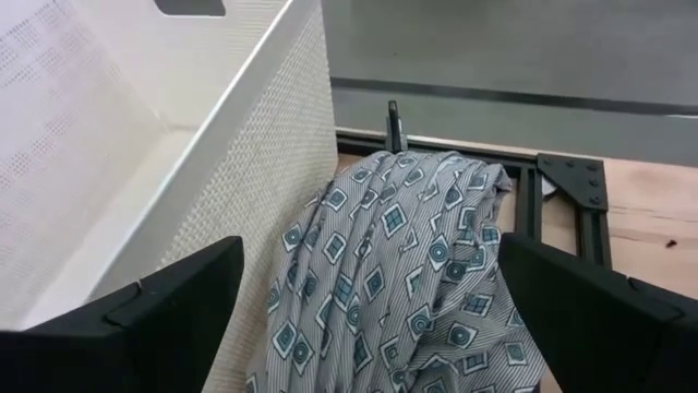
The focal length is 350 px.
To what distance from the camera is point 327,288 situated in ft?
0.74

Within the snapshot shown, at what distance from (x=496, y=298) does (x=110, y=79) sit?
469 millimetres

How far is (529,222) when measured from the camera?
34.5cm

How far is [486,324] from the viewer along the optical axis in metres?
0.24

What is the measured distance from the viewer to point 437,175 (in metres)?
0.26

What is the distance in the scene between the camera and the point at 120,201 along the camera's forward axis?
17.40 inches

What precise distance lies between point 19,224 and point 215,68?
0.25 metres

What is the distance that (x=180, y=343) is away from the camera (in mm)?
75

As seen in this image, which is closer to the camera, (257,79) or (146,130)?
(257,79)

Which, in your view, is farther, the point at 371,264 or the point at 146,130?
the point at 146,130

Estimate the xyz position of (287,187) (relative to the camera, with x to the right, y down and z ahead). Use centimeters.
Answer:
(-4.9, -0.7, 29.0)

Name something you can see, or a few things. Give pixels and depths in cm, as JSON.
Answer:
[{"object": "grey cloth", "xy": [404, 272], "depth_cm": 22.3}]

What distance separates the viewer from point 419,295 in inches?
8.53

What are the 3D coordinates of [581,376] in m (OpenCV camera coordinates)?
(0.050, 0.039, 0.075)

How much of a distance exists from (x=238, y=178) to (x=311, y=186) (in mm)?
147

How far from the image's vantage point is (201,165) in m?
0.17

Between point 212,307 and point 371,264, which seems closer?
point 212,307

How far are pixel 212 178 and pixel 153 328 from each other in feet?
0.43
